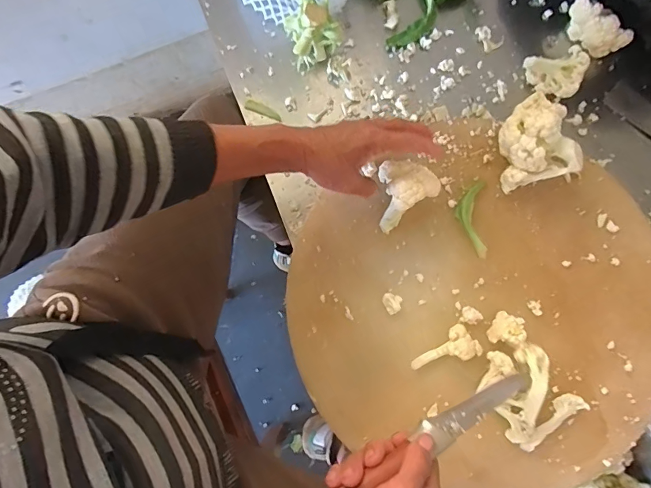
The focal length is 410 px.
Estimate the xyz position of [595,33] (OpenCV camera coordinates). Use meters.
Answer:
(0.340, -0.264, 0.516)

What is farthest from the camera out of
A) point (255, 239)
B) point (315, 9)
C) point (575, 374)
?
point (255, 239)

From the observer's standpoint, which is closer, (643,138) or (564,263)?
(564,263)

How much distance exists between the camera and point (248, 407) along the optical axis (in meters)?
0.897

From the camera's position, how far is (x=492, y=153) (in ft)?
1.593

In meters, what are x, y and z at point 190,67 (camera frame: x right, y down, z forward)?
(-0.286, -0.375, 0.873)

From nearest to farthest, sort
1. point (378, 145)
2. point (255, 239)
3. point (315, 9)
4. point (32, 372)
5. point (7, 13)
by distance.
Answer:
point (32, 372) < point (378, 145) < point (315, 9) < point (7, 13) < point (255, 239)

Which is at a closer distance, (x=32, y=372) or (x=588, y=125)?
(x=32, y=372)

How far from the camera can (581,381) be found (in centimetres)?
44.2

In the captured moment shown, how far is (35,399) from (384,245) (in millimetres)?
349

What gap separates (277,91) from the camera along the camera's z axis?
0.556 m

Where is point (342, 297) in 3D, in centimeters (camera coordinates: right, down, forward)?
(1.9, 6.1, 46.4)

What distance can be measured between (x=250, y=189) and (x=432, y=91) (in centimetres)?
28.9

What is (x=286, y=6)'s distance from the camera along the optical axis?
1.824 ft

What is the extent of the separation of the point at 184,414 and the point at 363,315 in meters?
0.211

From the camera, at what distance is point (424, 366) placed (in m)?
0.447

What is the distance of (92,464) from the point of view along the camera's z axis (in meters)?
0.228

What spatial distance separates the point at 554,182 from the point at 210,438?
455mm

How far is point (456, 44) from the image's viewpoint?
1.806ft

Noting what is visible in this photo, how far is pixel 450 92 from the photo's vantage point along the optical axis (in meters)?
0.539

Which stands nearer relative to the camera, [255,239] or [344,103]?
[344,103]

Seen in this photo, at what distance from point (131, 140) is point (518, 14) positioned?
1.772 feet

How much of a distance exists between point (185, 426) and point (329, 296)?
0.654 feet
